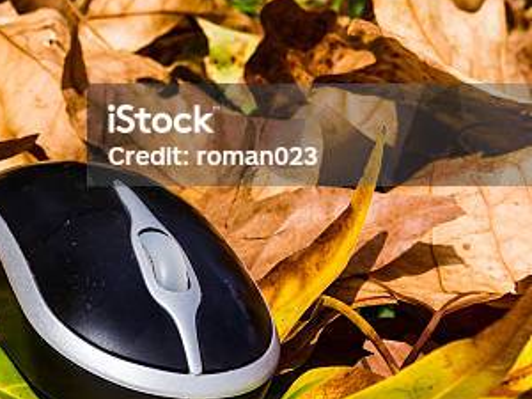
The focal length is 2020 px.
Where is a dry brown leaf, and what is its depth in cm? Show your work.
Location: (311, 215)
Edge pixels: (183, 194), (453, 219)
Apparent size = sqrt((453 - 183)^2 + (219 - 194)^2) = 271 px
Physical size ≈ 8.0 cm
Distance = focal length * physical size / apparent size = 2020 * 8.0 / 271 = 59.6 cm
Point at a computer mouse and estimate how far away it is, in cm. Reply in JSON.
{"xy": [116, 300], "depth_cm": 51.9}
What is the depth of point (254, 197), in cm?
62.5
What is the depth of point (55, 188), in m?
0.565
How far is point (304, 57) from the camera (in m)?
0.720
